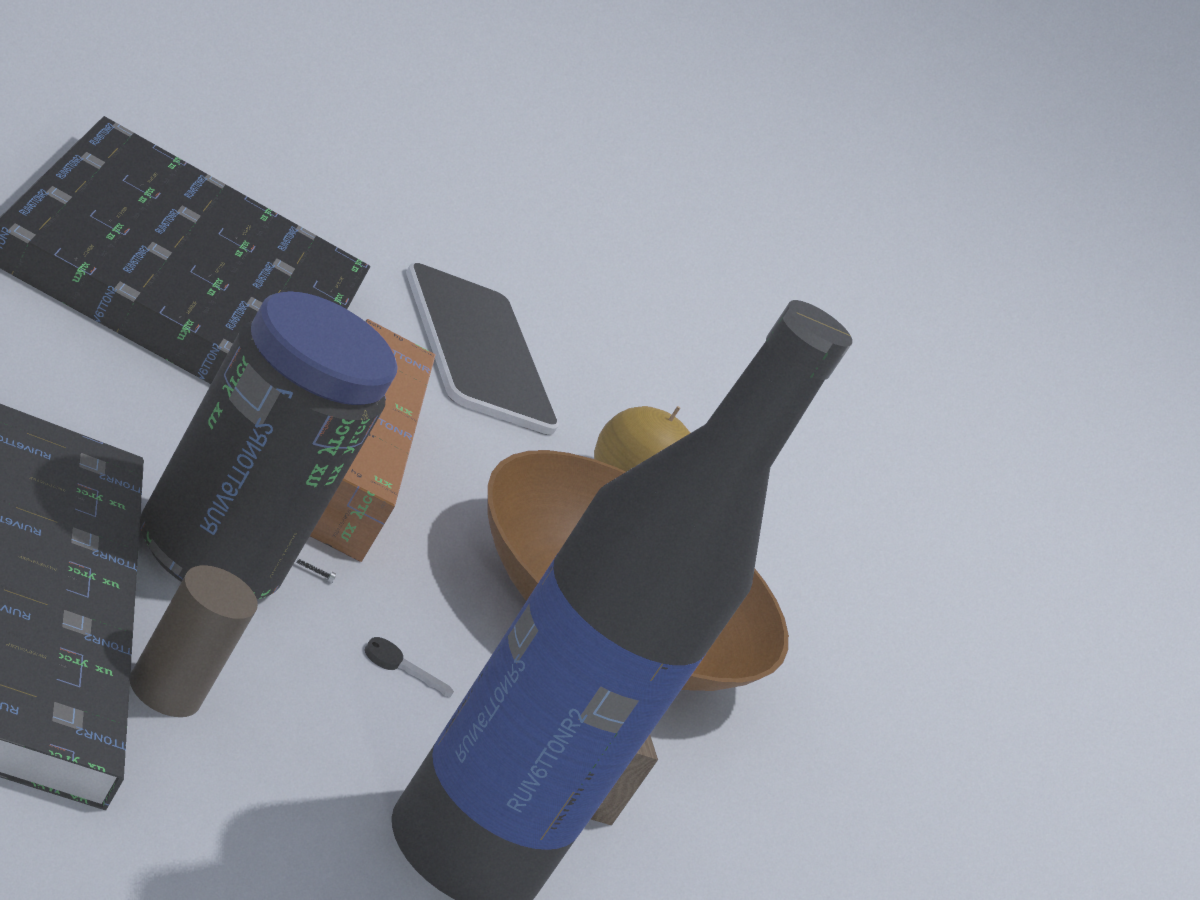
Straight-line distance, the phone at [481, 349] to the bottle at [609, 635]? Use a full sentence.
The distance separating the phone at [481, 349] and the bottle at [609, 635] is roughly 0.54 metres.

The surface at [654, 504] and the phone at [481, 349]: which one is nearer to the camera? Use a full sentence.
Depth-wise, of the surface at [654, 504] and the phone at [481, 349], the nearer is the surface at [654, 504].

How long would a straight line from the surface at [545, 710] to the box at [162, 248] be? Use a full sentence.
From the surface at [545, 710] to the box at [162, 248] it is 0.47 metres.

